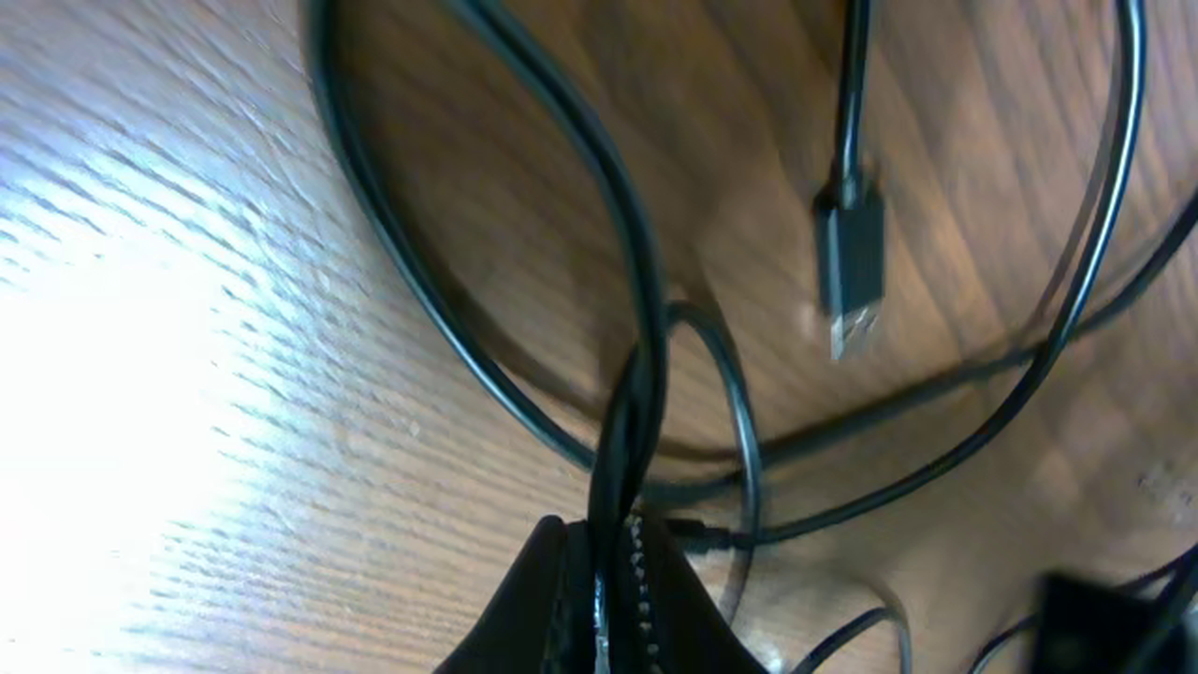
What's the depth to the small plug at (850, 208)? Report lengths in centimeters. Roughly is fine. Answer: Around 13 cm
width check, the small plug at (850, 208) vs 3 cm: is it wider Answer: No
